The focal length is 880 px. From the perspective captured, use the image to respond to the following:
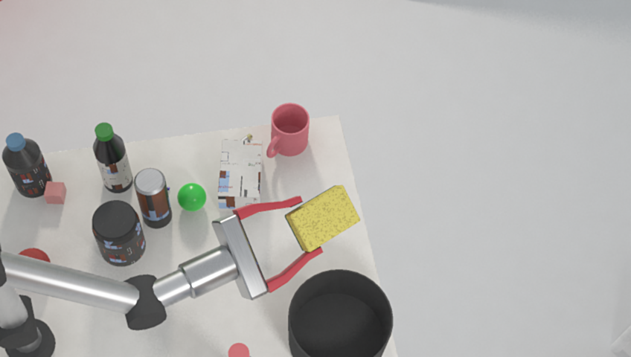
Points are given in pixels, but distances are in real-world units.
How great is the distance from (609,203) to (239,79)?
3.958ft

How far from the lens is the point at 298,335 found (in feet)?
4.883

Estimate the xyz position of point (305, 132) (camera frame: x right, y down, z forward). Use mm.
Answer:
(-19, -86, 1622)

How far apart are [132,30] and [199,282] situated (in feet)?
5.753

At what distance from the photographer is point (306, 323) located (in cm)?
150.0

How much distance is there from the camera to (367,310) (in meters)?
1.517

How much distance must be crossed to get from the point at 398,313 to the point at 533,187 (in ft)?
1.962

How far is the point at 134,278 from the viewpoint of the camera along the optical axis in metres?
1.298

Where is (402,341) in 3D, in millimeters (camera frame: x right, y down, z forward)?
(239, 444, 2399)

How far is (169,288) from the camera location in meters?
1.304

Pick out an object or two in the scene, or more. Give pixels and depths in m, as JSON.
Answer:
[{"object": "bottle", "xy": [26, 165], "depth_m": 1.511}]

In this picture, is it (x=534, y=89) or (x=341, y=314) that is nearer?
(x=341, y=314)

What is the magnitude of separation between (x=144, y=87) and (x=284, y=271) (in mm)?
1534

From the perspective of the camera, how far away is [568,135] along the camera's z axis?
2.764 m

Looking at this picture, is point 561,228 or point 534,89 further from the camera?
point 534,89

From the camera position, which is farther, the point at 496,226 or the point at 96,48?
the point at 96,48

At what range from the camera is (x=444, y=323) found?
2431 millimetres

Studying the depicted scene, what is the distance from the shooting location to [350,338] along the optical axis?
1491mm
